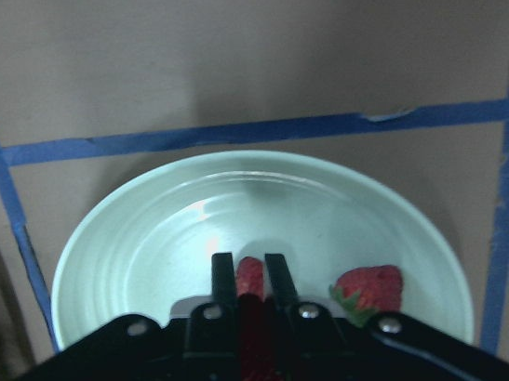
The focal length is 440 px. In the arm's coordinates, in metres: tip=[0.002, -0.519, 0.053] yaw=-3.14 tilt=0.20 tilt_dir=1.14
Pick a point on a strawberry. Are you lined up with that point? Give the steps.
Strawberry: at (367, 290)
Spot straight below the gripper: (250, 280)
Error right in the image ~ 0.051 m
Error up in the image ~ -0.024 m
Image right, in the arm's axes = (cos(yaw), sin(yaw)) = (cos(-3.14), sin(-3.14)) = (-1.000, -0.002)
Image up, in the arm's axes = (-sin(yaw), cos(yaw)) = (0.002, -1.000)
Move = error right * image right + error up * image up = 0.051 * (-1.000, -0.002) + (-0.024) * (0.002, -1.000) = (-0.051, 0.024) m
Goal = tip + move = (0.002, -0.519) + (-0.051, 0.024) = (-0.049, -0.495) m
Length of the move = sqrt((-0.051)**2 + 0.024**2) = 0.056 m
Lined up (within 0.02 m)? 0.056 >= 0.02, so no
